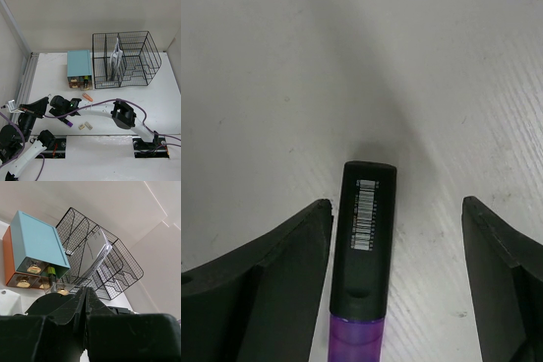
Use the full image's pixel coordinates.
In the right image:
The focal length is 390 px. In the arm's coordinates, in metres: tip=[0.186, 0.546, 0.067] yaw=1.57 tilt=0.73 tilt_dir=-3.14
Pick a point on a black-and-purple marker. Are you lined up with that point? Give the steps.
Black-and-purple marker: at (361, 261)
Spot straight below the gripper: (399, 189)
Gap right in the image: about -0.017 m
Gap up in the image: about -0.032 m
Image right, in the arm's axes = (cos(yaw), sin(yaw)) = (cos(1.57), sin(1.57)) = (0.001, 1.000)
Image up, in the arm's axes = (-sin(yaw), cos(yaw)) = (-1.000, 0.001)
Move = gap right * image right + gap up * image up = -0.017 * (0.001, 1.000) + (-0.032) * (-1.000, 0.001) = (0.032, -0.017) m
Target = tip + move = (0.186, 0.546) + (0.032, -0.017) = (0.218, 0.529) m
Length of the move = sqrt(0.032^2 + (-0.017)^2) = 0.036 m
Lined up (within 0.02 m)? 0.036 >= 0.02, so no
